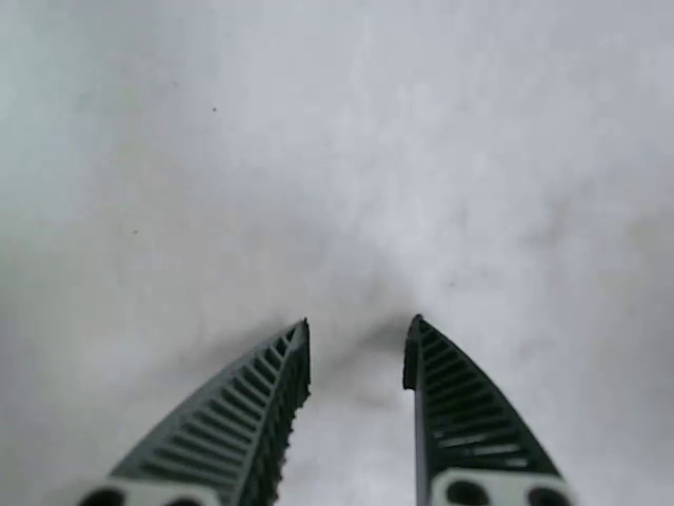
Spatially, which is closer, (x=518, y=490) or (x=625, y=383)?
(x=518, y=490)

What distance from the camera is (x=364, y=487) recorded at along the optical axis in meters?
0.130

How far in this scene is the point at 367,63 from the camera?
126 mm

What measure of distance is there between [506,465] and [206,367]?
0.274 ft

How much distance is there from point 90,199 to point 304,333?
0.234ft

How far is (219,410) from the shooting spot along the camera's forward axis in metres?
0.092

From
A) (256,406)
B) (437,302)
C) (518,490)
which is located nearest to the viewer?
(518,490)

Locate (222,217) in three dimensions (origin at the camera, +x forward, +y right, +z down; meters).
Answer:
(0.131, -0.031, -0.010)

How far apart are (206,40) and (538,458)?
12.5cm

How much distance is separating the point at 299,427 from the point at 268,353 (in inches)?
1.29

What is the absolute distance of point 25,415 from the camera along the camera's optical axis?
13.8cm

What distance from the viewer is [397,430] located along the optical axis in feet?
0.423

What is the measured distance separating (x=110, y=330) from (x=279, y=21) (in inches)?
3.81

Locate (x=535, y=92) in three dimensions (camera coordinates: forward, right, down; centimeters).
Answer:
(12.3, 5.1, -4.2)

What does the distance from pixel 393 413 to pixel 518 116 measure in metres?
0.085

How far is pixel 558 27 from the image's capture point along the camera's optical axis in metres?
0.122

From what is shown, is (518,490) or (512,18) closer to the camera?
(518,490)

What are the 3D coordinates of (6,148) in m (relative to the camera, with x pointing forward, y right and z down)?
(0.135, -0.094, -0.030)

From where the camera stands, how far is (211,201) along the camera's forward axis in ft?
0.430

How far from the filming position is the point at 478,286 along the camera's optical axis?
126 mm

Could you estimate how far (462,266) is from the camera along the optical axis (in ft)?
0.414

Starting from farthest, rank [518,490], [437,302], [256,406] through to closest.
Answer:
[437,302]
[256,406]
[518,490]

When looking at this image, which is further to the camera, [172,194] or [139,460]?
[172,194]
